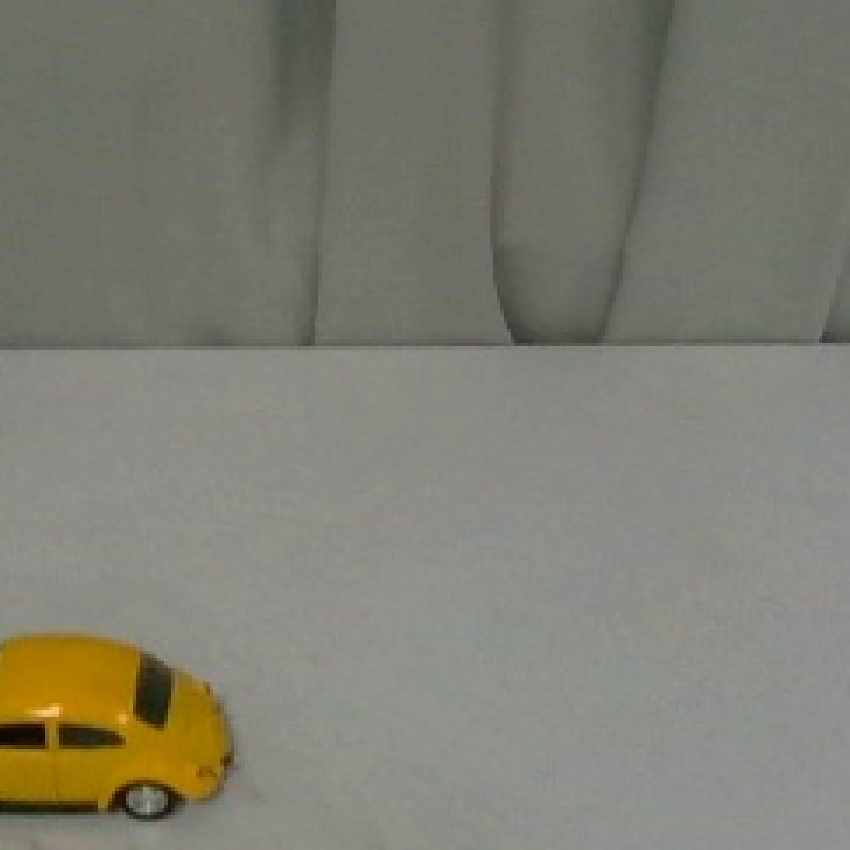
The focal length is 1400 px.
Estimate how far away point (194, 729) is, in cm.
38.2
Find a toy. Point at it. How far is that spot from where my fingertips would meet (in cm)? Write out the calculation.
Where the fingertips would meet: at (365, 630), depth ~ 10.0 cm
Toy: at (64, 718), depth ~ 36.9 cm
Forward = object depth - fingertip depth = 36.9 - 10.0 = 26.9 cm
Right of the fingertips ~ -5.9 cm
Down from the fingertips ~ 8.4 cm
Total distance = sqrt(forward**2 + right**2 + down**2) = sqrt(26.9**2 + (-5.9)**2 + 8.4**2) = 28.8 cm
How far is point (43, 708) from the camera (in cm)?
37.0
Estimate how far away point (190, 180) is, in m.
0.53
